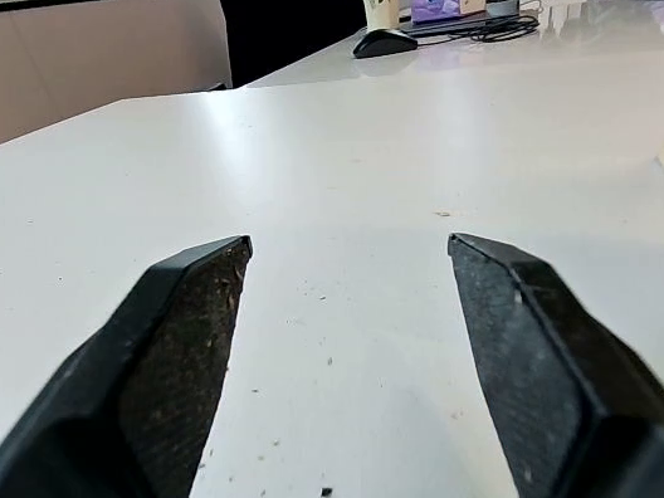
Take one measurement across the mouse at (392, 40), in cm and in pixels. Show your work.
Real size ≈ 9.0 cm
Endpoints: (356, 45), (414, 38)
Size in pixels = √((414 - 356)² + (45 - 38)²) = 58 px
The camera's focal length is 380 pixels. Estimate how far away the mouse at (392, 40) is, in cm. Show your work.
Distance = focal length · real size / size in pixels = 380 · 9.0 / 58 = 59.0 cm
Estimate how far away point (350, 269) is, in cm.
15.6
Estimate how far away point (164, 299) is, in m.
0.063
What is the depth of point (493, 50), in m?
0.492
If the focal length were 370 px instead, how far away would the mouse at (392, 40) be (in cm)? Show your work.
Distance = focal length · real size / size in pixels = 370 · 9.0 / 58 = 57.4 cm
